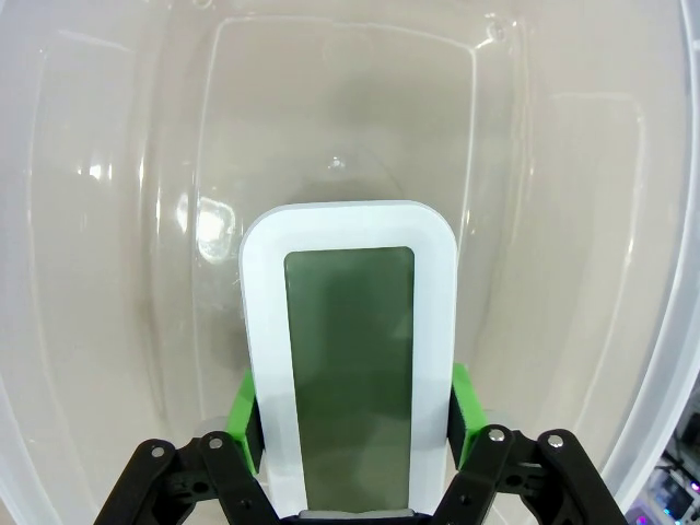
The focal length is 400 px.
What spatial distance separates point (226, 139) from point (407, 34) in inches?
3.49

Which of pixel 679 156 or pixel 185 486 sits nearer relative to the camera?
pixel 185 486

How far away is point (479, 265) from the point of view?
176 mm

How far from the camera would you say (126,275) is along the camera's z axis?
16.3 cm

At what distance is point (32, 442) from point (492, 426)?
0.273m

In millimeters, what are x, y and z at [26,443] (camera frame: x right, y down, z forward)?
(-218, 116, 184)

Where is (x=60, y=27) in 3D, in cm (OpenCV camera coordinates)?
(-14.0, -11.7, 12.8)

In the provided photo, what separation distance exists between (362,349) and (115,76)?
0.505 feet

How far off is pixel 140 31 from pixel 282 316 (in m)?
0.140

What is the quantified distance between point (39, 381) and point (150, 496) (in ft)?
0.525

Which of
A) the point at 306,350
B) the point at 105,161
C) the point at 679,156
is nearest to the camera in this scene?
the point at 306,350

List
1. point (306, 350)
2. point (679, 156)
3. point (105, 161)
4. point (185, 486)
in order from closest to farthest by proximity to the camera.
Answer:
point (185, 486)
point (306, 350)
point (105, 161)
point (679, 156)

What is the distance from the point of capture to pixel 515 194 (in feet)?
0.547

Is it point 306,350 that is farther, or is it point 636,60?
point 636,60

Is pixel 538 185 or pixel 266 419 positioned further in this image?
pixel 538 185

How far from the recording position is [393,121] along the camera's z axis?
6.21 inches

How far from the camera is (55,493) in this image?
19.7 centimetres

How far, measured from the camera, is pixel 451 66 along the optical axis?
0.153m

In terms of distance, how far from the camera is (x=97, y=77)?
0.138 meters

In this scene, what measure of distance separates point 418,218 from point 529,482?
3.17 inches

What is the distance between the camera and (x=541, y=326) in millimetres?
185

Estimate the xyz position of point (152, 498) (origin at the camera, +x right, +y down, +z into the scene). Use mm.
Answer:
(-50, 57, 80)

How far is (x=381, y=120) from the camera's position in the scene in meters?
0.157
